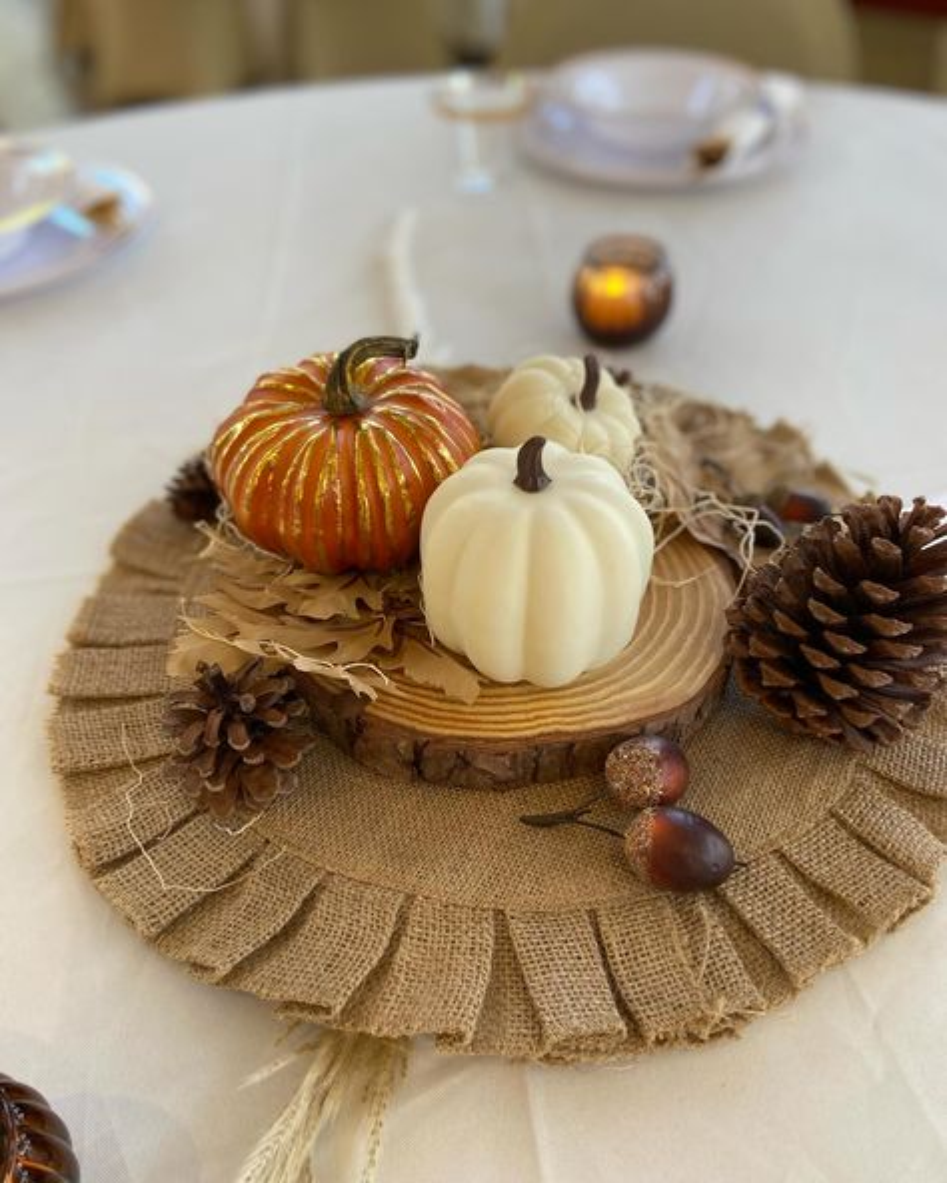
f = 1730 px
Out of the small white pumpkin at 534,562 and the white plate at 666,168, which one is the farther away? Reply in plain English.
The white plate is the more distant one.

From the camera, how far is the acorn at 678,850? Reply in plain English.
It's 78.7cm away.

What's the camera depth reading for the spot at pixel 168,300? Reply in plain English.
I'd say 126.2cm.

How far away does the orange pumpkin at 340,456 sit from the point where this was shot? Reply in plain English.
Roughly 87.0cm from the viewpoint.

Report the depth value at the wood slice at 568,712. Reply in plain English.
The camera is 84.2cm from the wood slice at 568,712.

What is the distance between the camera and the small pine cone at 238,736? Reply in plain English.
The camera is 82.3cm from the small pine cone at 238,736.

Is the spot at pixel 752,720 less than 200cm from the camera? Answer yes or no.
yes

